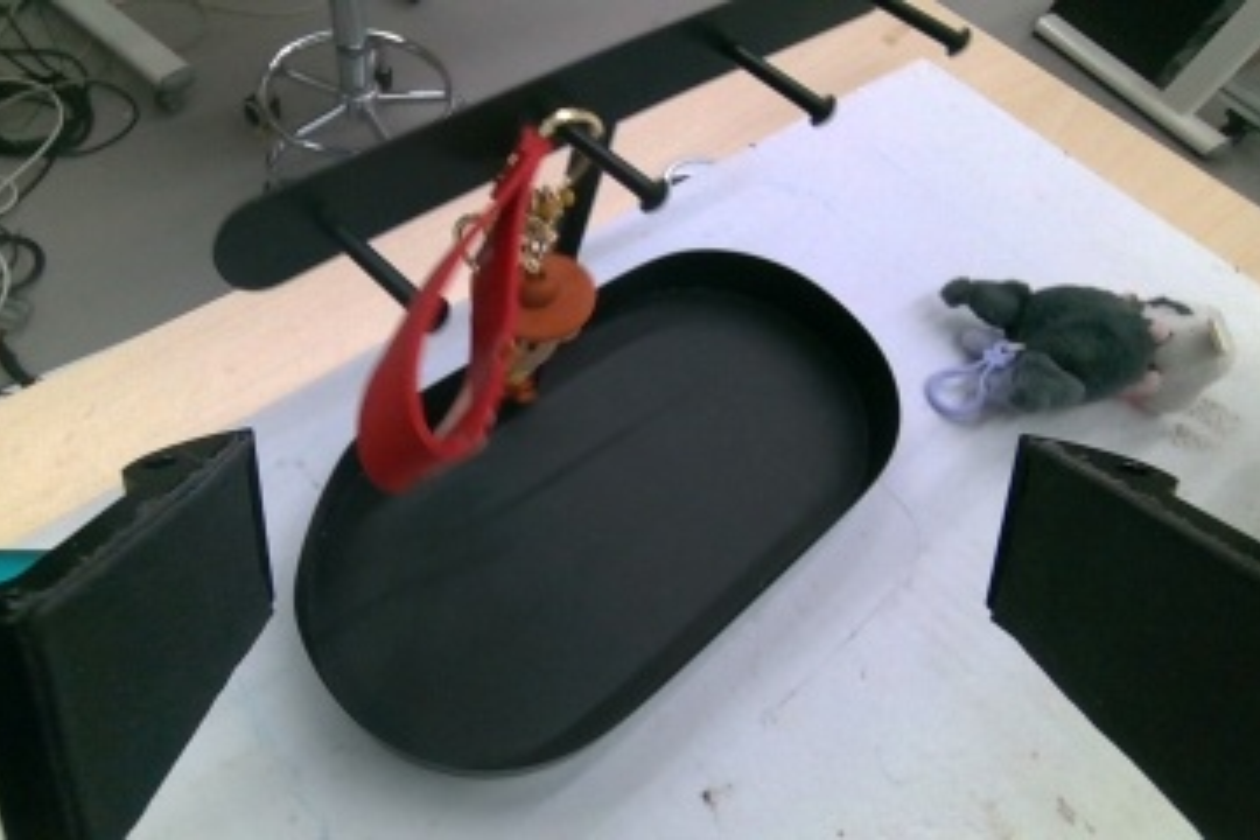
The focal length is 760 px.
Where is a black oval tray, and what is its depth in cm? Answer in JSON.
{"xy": [512, 593], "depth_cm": 31.6}
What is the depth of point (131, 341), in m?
0.377
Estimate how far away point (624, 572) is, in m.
0.327
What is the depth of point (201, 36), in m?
1.457
